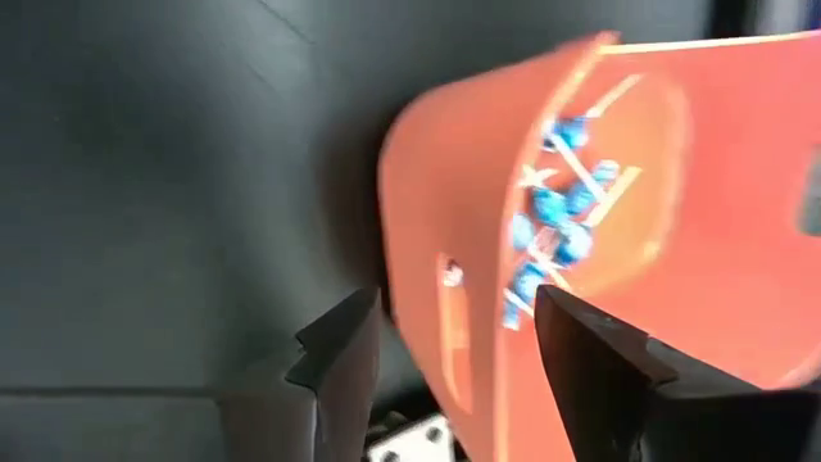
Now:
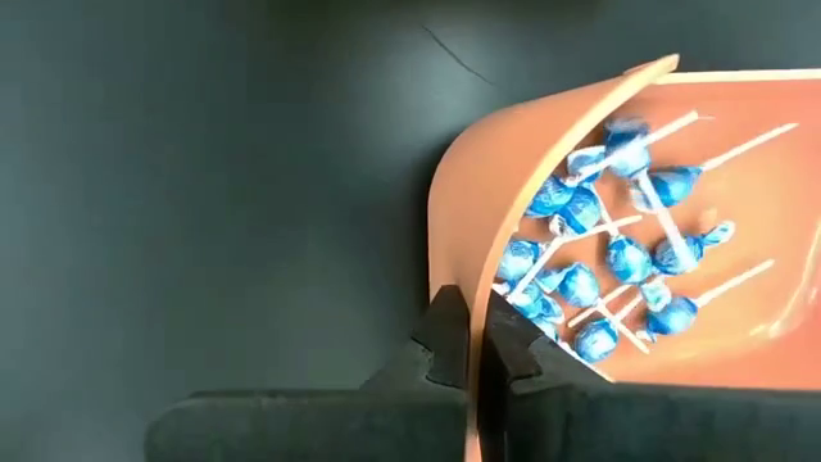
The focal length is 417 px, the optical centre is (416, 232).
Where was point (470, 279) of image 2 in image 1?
moved
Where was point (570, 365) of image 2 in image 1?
on the gripper
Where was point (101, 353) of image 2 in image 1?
out of view
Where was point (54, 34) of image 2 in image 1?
out of view
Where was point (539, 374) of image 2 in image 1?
on the gripper
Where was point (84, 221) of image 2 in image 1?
out of view
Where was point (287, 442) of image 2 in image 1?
on the gripper
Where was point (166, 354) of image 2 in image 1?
out of view
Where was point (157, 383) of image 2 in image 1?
out of view
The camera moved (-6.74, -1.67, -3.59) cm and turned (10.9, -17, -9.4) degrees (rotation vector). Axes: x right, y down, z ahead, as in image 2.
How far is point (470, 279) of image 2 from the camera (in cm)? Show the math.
In image 1: it moved, so can't triangulate
Depth ≈ 9.2 cm
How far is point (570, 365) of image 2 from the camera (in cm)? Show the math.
In image 1: it moves with the camera, so can't triangulate
Depth ≈ 6.5 cm
